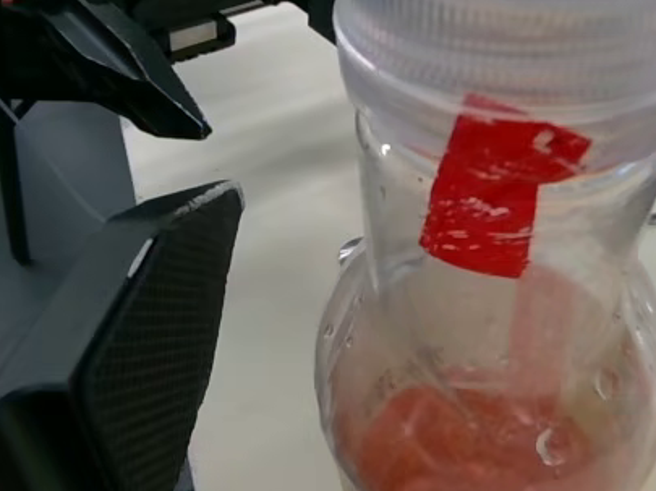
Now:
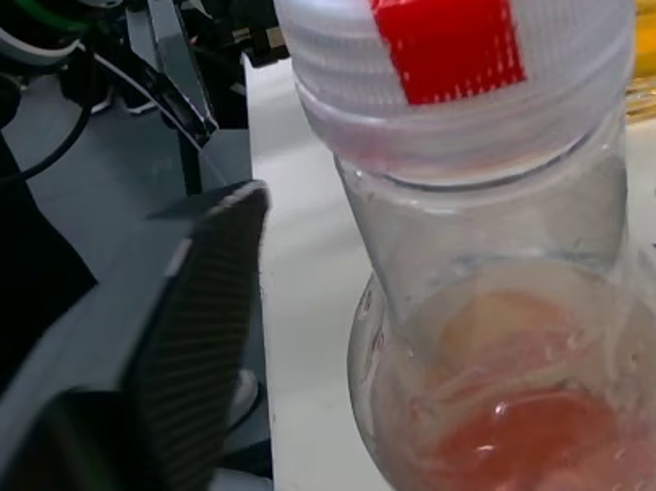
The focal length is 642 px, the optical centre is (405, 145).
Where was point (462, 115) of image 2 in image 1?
moved
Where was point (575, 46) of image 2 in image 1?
moved
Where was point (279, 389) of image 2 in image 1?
hidden
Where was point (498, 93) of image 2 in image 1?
moved
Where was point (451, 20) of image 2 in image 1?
moved
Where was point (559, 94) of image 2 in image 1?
moved
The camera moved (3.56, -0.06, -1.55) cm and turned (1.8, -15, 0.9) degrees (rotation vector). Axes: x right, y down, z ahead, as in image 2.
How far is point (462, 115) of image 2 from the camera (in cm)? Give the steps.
Same point in image 1: it moved, so can't triangulate
Depth ≈ 6.1 cm
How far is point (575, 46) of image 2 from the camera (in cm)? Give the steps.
Same point in image 1: it moved, so can't triangulate
Depth ≈ 6.0 cm
